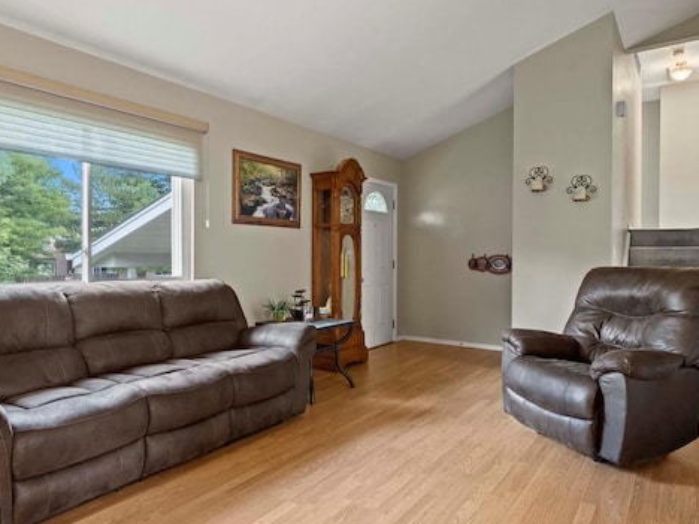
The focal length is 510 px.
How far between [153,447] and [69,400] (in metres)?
0.48

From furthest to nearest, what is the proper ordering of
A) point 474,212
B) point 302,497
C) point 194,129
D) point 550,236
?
point 474,212 > point 550,236 > point 194,129 > point 302,497

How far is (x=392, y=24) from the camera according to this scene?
3.89m

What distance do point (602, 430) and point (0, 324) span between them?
3284 mm

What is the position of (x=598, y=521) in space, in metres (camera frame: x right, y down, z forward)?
(1.11, 1.16, 2.30)

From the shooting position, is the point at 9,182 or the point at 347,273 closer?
the point at 9,182

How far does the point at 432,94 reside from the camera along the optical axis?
17.4ft

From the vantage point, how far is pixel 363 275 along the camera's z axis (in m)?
6.23

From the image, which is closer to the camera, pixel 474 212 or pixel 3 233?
pixel 3 233

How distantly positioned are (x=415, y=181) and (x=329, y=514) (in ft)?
17.2

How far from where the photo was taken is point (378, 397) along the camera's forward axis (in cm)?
417

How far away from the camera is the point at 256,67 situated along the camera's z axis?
396 cm

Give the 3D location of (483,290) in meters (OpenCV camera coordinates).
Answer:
(1.67, 0.35, 6.41)

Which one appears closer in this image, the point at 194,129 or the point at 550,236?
the point at 194,129

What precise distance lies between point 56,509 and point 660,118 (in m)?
8.53

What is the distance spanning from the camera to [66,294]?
119 inches

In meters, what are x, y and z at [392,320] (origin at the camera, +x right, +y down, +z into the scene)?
(0.57, 0.78, 6.86)

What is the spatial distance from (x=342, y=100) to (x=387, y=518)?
12.3 feet

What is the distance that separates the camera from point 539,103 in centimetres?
509

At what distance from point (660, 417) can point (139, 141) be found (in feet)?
12.2

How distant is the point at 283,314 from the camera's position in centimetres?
469

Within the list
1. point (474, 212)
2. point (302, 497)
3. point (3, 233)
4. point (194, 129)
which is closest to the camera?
point (302, 497)

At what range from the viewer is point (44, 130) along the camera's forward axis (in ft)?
9.98
